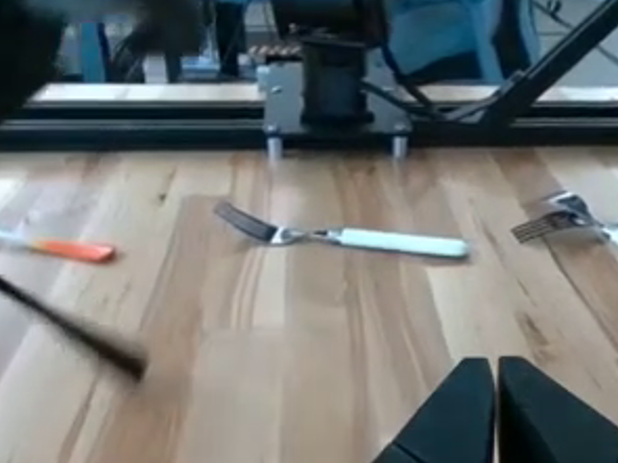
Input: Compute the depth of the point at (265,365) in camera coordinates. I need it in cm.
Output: About 35.8 cm from the camera.
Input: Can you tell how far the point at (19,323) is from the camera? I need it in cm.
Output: Around 40.2 cm.
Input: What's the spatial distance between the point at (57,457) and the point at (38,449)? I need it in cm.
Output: Around 1.1 cm.
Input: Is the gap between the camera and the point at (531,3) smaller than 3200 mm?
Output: Yes
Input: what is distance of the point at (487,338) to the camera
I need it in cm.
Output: 36.6 cm.
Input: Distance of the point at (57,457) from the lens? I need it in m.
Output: Somewhere near 0.311 m.
